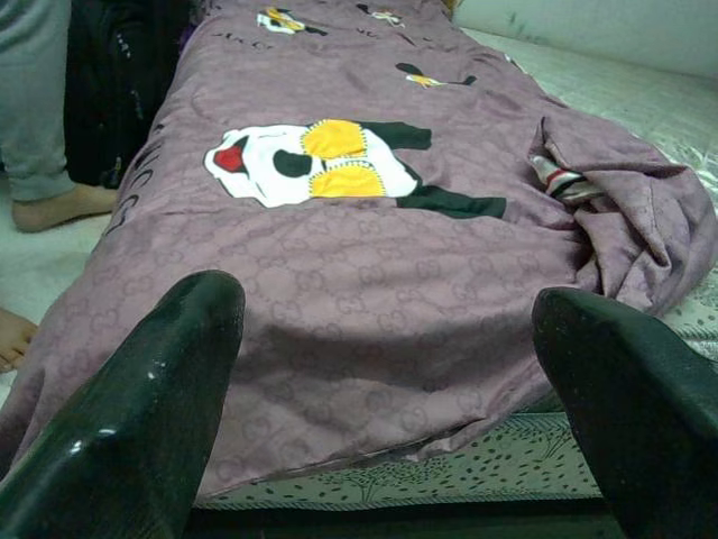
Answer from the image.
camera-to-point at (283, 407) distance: 10.2 inches
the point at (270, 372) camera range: 9.9 inches
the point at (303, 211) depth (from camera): 12.8 inches
